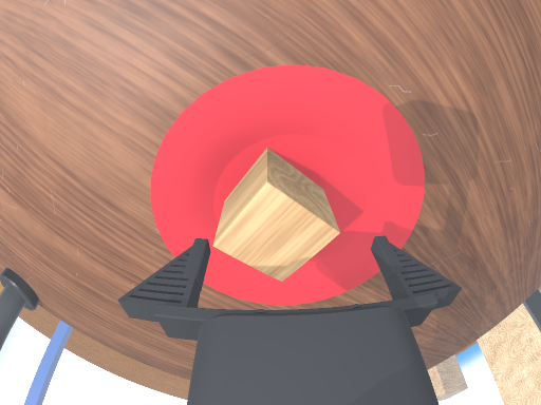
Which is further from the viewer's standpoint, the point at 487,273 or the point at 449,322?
the point at 449,322

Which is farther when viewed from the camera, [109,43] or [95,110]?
[95,110]

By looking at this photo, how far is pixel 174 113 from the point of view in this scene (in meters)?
0.13

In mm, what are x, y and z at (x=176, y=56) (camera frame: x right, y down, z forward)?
(-53, -83, 115)

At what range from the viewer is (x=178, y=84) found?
0.406ft

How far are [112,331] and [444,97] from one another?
18.77 inches

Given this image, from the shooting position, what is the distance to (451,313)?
276 millimetres

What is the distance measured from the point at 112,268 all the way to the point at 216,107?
0.20 metres

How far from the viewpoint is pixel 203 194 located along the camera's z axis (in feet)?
0.51

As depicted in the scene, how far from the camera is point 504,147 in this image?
0.459ft

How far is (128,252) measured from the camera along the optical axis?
0.632 ft

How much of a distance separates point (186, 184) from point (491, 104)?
0.23 meters

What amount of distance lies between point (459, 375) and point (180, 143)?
2.52 metres

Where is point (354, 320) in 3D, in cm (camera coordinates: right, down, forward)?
(2.7, 3.8, 7.1)

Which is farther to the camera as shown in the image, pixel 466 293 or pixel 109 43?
pixel 466 293

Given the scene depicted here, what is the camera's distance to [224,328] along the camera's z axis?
69 mm

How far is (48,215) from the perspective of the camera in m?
0.17
